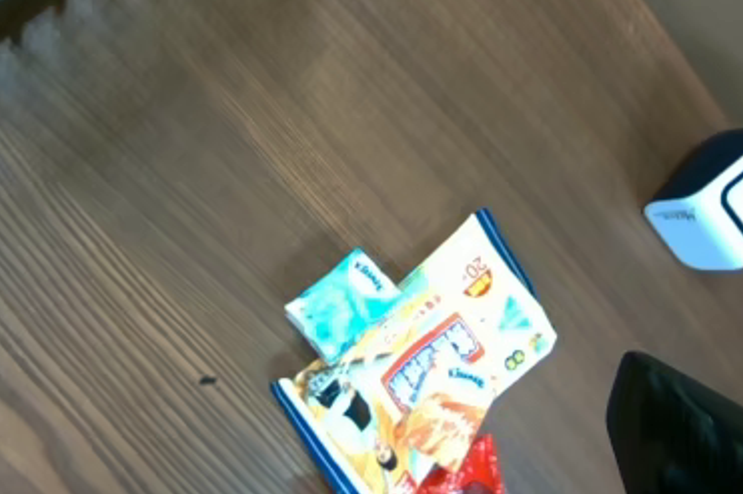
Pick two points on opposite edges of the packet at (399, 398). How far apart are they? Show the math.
True size ~ 21.4 cm
Edges: (321, 465), (530, 286)
Size in pixels = sqrt((530 - 321)**2 + (465 - 286)**2) = 275 px
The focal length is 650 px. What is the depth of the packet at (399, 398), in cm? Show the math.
Depth = focal length * true size / size in pixels = 650 * 21.4 / 275 = 50.6 cm
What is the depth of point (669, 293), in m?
0.607
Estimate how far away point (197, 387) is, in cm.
47.3
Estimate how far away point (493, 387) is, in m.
0.513
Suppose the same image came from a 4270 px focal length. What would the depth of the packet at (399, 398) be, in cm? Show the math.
Depth = focal length * true size / size in pixels = 4270 * 21.4 / 275 = 332.3 cm
